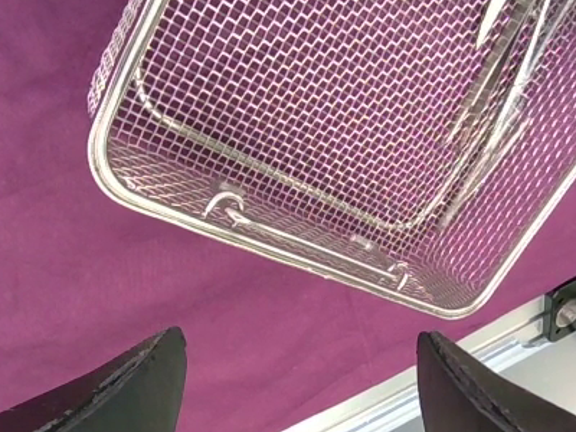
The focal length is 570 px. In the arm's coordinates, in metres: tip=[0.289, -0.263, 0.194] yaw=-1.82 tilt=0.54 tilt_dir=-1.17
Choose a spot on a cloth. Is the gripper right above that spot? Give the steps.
Cloth: pixel (10, 277)
Going straight down, the gripper lands at: (167, 139)
Offset right in the image ≈ -0.088 m
Offset up in the image ≈ -0.060 m
Image right, in the arm's axes = (cos(yaw), sin(yaw)) = (cos(-1.82), sin(-1.82)) = (-0.247, -0.969)
Image up, in the arm's axes = (-sin(yaw), cos(yaw)) = (0.969, -0.247)
Move = offset right × image right + offset up × image up = -0.088 × (-0.247, -0.969) + (-0.060) × (0.969, -0.247) = (-0.036, 0.100) m
Target = tip + move = (0.289, -0.263) + (-0.036, 0.100) = (0.253, -0.163) m
Distance to move = √((-0.036)² + 0.100²) = 0.106 m
Lined up (within 0.02 m)? 0.106 ≥ 0.02, so no
